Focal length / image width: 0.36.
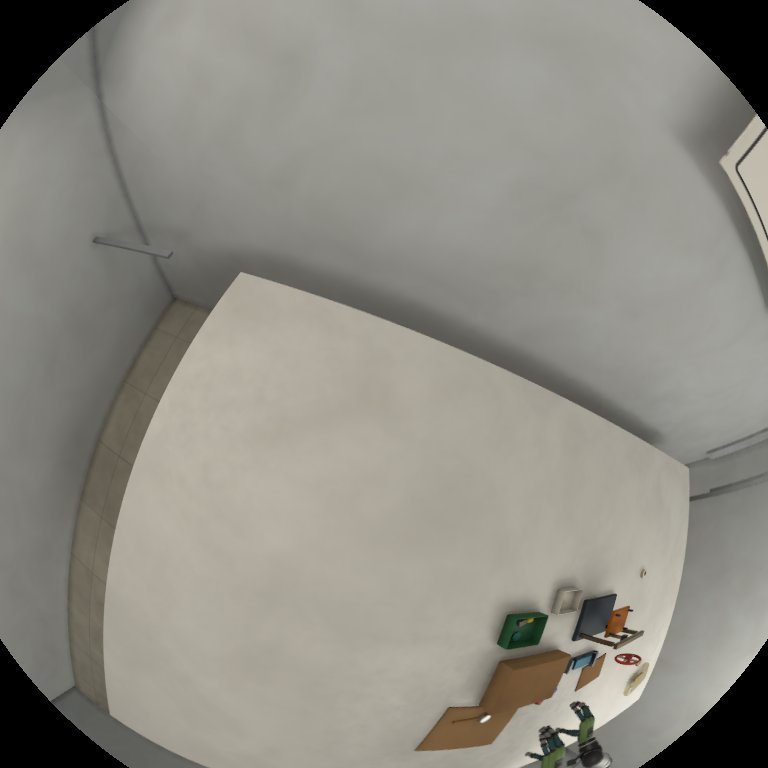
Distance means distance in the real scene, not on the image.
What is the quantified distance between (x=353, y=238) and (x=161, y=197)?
903mm

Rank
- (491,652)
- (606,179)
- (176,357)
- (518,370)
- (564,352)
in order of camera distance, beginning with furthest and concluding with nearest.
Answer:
(176,357) → (518,370) → (564,352) → (491,652) → (606,179)

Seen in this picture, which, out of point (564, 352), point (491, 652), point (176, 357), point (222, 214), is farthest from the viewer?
point (176, 357)

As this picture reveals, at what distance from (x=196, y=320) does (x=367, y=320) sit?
1.32 metres

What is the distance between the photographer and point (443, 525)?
580 mm

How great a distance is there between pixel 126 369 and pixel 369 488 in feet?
5.44

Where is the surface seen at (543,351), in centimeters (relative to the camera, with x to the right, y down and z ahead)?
(65.9, -13.4, 101.3)

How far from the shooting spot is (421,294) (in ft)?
3.16

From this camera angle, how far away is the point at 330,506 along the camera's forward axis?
545 millimetres

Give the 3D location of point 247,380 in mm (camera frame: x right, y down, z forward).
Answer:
(-323, -8, 603)

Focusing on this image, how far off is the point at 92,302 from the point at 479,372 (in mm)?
1710

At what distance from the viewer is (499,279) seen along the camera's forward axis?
0.79m

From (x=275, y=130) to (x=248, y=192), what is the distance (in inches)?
10.40

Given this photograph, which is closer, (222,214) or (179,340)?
(222,214)

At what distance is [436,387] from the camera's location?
71.1 centimetres

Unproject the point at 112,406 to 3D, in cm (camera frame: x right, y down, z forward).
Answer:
(-161.5, 13.4, 108.5)

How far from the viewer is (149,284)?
113.9 centimetres

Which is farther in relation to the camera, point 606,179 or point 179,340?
point 179,340

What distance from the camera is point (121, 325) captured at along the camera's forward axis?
3.355ft

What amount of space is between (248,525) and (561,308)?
109.7 centimetres

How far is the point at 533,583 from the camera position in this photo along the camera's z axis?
55.6 cm

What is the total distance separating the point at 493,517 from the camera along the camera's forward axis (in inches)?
24.06
